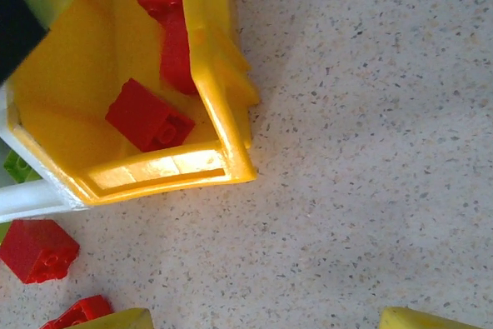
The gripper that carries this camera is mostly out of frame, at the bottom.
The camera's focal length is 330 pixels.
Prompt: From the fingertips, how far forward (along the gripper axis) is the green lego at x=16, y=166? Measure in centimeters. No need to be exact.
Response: Approximately 19 cm.

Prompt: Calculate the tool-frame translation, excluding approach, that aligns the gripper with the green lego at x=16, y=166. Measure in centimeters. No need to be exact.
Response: 21 cm left, then 2 cm down.

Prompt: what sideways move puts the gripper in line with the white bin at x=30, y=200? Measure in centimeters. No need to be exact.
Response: 16 cm left.

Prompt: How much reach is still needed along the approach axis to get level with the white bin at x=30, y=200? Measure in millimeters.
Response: Approximately 131 mm.

